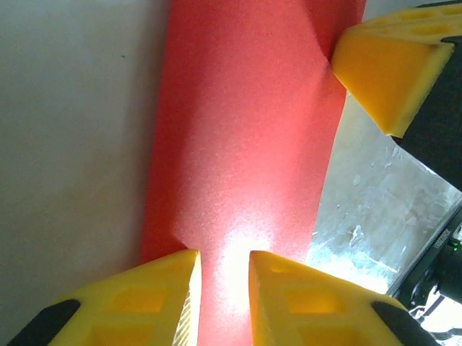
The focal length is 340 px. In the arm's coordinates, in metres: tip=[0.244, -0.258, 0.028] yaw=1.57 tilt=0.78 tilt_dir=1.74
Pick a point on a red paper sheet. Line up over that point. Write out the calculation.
Red paper sheet: at (251, 97)
Where the gripper would land: (192, 243)
Error right in the image ≈ 0.024 m
Error up in the image ≈ 0.042 m
Image right, in the arm's axes = (cos(yaw), sin(yaw)) = (cos(1.57), sin(1.57)) = (0.001, 1.000)
Image up, in the arm's axes = (-sin(yaw), cos(yaw)) = (-1.000, 0.001)
Move = error right · image right + error up · image up = 0.024 · (0.001, 1.000) + 0.042 · (-1.000, 0.001) = (-0.042, 0.024) m
Target = tip + move = (0.244, -0.258) + (-0.042, 0.024) = (0.202, -0.234) m
Length of the move = √((-0.042)² + 0.024²) = 0.048 m
Lined up already (within 0.02 m)? 0.048 ≥ 0.02, so no
